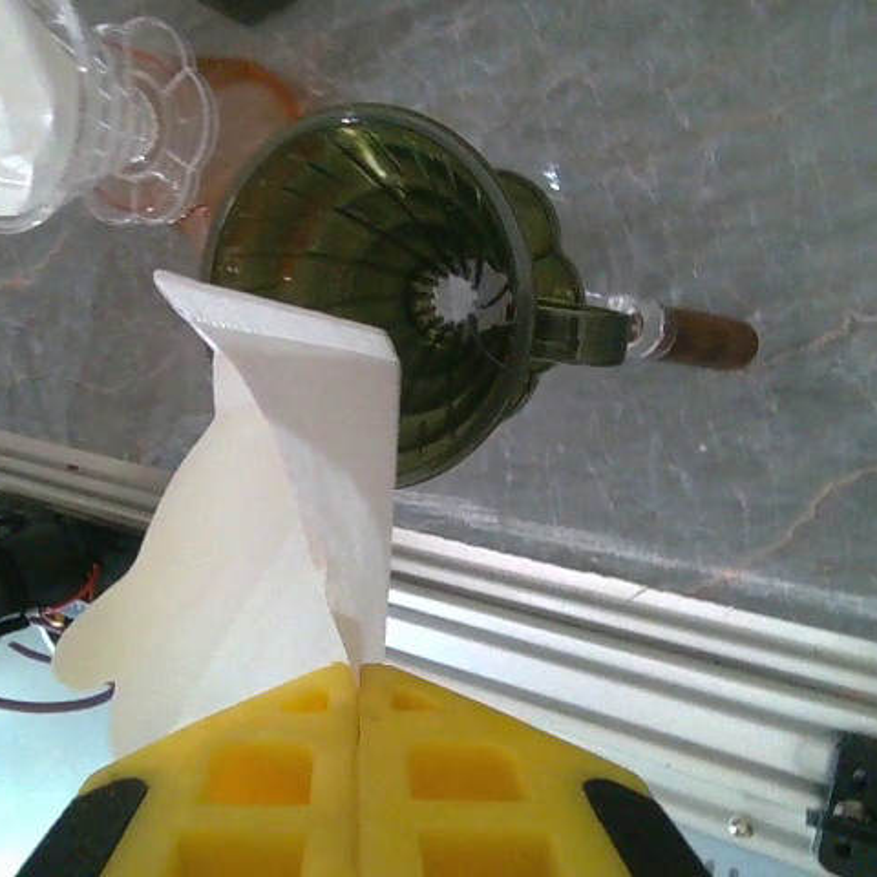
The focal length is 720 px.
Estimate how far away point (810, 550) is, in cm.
32.1
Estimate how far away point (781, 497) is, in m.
0.323
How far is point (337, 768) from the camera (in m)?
0.065
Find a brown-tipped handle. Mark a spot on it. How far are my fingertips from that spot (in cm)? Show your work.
Where the fingertips would meet: at (366, 701), depth ≈ 9.3 cm
Brown-tipped handle: at (715, 342), depth ≈ 26.7 cm
Forward = object depth - fingertip depth = 26.7 - 9.3 = 17.4 cm
Right of the fingertips ≈ 13.2 cm
Down from the fingertips ≈ -6.9 cm
Distance = √(forward² + right² + down²) = √(17.4² + 13.2² + (-6.9)²) = 22.9 cm
